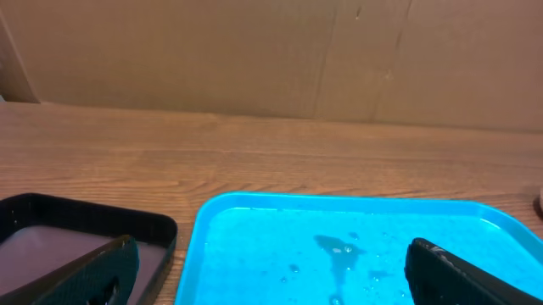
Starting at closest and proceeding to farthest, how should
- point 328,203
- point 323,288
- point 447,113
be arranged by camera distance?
point 323,288, point 328,203, point 447,113

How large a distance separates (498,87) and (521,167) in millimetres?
195

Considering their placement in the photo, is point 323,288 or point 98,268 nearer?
point 98,268

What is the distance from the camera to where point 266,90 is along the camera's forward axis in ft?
1.93

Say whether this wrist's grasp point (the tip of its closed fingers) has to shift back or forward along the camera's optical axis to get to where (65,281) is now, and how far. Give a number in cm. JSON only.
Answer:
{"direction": "back", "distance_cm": 3.2}

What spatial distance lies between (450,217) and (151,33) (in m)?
0.59

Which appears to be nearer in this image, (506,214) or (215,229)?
(215,229)

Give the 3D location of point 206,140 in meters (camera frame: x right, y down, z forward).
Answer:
(-0.119, -0.024, 0.502)

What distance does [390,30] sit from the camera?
20.86 inches

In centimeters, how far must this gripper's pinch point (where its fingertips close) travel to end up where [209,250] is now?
21.5

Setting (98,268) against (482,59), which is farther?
(482,59)

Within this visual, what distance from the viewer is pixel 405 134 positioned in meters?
0.60

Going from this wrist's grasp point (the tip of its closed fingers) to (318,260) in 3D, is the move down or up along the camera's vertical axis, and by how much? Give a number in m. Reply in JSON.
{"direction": "down", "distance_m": 0.080}

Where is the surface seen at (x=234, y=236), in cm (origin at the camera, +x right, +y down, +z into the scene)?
(-4.2, 9.3, 30.7)

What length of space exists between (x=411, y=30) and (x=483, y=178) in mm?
303

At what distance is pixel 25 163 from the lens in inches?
15.51

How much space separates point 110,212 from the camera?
10.98 inches

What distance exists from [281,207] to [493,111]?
604 millimetres

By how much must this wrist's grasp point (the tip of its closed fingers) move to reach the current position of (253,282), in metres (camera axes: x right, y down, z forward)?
(-0.017, 0.090, 0.166)

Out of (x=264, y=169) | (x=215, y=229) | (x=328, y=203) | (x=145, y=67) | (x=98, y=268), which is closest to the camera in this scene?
(x=98, y=268)

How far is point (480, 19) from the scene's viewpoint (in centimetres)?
52.5

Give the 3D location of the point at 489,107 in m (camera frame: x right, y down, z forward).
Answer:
(0.504, -0.107, 0.631)

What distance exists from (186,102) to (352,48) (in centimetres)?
36.4

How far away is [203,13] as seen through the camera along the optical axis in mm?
504

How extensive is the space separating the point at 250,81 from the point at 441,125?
464mm

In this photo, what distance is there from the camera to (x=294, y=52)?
1.793 feet

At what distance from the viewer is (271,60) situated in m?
0.55
